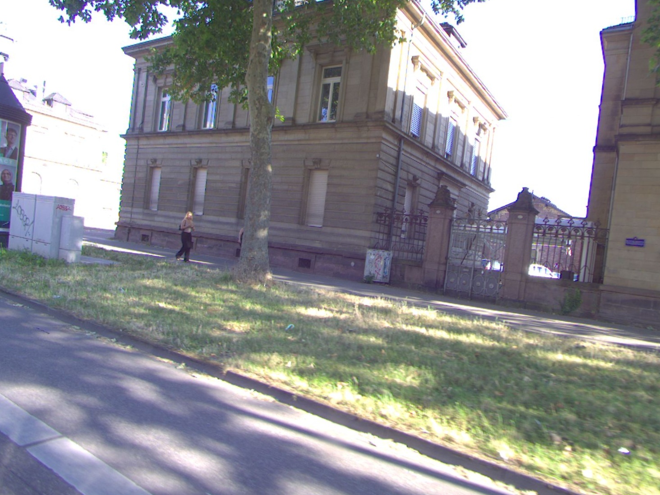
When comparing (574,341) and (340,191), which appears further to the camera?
(340,191)

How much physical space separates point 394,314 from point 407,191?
33.1 ft

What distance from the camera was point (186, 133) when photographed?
21538 millimetres

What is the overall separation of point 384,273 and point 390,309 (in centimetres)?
572

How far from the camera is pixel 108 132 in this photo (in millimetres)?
51345

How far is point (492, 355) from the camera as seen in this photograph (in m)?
6.08

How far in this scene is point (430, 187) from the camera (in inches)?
747

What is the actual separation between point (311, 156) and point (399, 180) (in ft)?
11.5

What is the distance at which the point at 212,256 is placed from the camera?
20160mm

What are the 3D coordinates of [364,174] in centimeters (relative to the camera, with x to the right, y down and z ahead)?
(124, -249, 1581)

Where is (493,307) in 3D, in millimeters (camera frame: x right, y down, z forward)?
(4658, 1636, 12245)

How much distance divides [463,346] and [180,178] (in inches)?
727

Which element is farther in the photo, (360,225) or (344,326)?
(360,225)

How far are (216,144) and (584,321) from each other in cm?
1634

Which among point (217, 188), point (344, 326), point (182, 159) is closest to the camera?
point (344, 326)

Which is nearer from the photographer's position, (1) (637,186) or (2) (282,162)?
(1) (637,186)

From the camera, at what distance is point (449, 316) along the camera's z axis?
9267 mm

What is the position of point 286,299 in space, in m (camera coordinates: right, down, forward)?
(-0.89, 1.04, 9.39)

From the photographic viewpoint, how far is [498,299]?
12799 mm

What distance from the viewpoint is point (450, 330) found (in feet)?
25.0

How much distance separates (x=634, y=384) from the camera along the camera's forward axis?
5219 mm

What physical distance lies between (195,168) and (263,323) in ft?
53.0

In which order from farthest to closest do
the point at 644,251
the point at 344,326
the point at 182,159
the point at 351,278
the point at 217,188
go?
the point at 182,159
the point at 217,188
the point at 351,278
the point at 644,251
the point at 344,326
